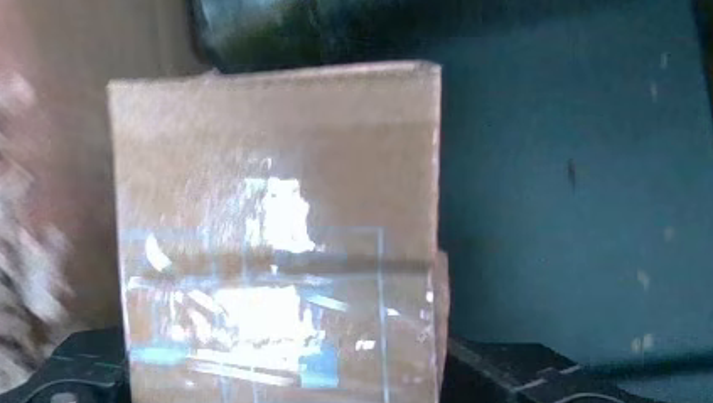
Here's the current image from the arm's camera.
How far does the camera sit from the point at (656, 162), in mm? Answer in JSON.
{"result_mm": 373}

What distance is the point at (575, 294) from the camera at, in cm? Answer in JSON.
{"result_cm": 37.3}

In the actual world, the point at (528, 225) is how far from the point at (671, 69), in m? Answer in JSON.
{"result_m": 0.093}

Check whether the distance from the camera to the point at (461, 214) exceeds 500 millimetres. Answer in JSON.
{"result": false}

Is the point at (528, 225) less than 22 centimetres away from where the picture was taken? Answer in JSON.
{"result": false}

